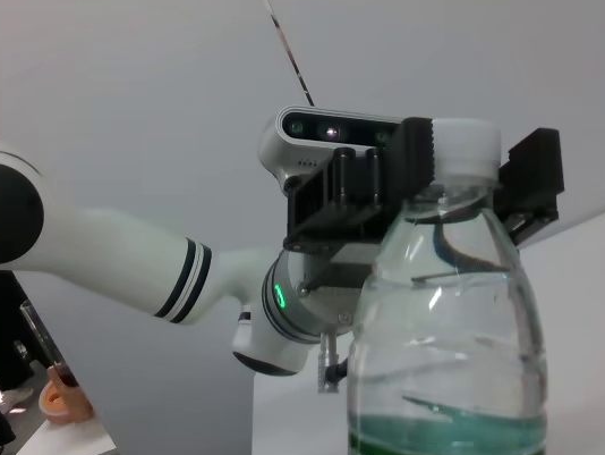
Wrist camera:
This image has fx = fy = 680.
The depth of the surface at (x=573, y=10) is 31 inches.
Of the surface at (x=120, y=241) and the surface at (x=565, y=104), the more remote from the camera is the surface at (x=565, y=104).
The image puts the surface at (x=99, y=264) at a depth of 18 inches.
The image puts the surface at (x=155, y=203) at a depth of 32 inches.
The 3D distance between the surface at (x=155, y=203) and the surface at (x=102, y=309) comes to 6 inches.
